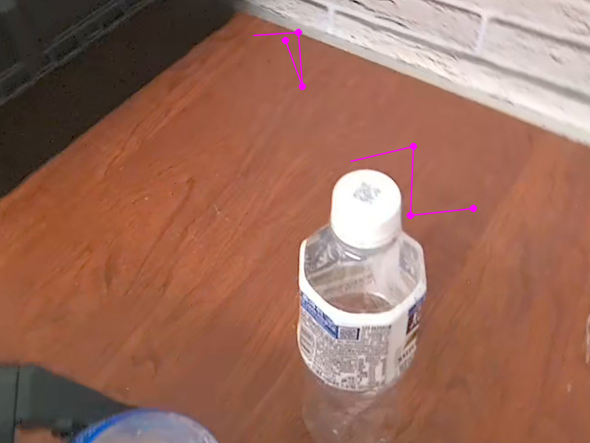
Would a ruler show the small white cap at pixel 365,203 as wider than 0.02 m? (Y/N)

Y.

